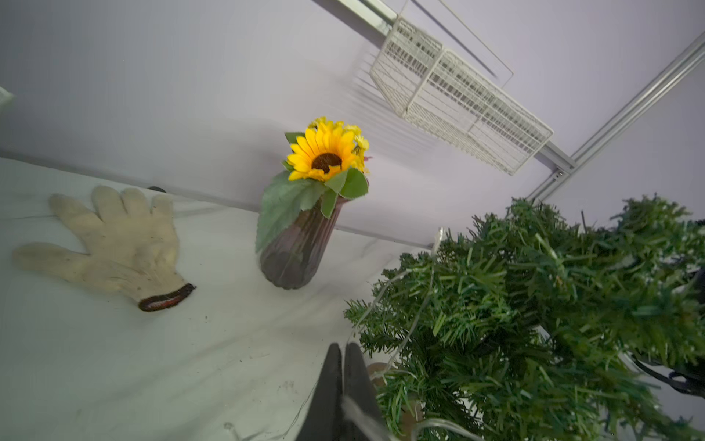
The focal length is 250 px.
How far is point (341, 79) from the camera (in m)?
0.429
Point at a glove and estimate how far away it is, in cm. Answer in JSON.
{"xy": [130, 241], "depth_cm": 34.8}
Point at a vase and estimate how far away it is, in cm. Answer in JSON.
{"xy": [290, 259], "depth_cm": 39.3}
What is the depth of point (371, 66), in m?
0.397
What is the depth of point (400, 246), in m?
0.706
